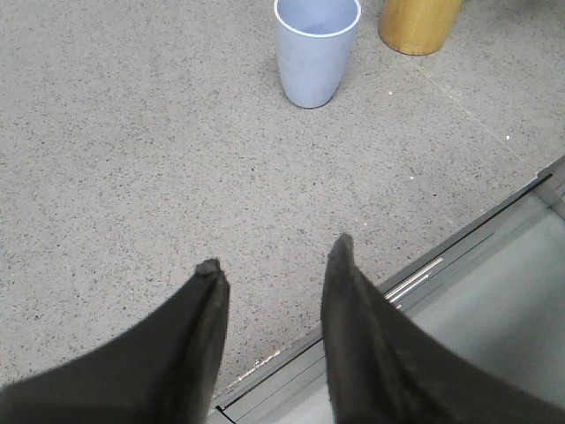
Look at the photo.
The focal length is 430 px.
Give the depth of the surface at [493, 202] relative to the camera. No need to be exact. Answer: 16 in.
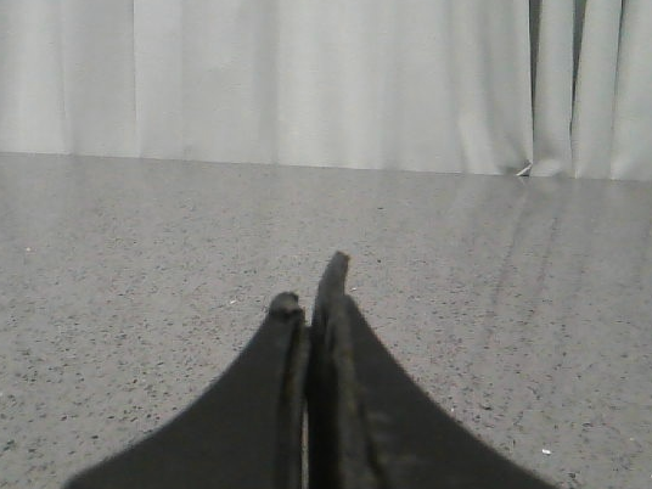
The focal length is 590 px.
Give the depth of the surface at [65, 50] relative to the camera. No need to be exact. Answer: 29 in.
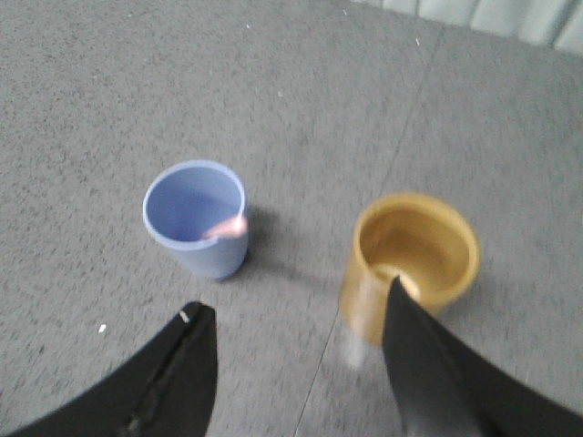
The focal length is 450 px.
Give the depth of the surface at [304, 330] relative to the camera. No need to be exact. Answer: 16 in.
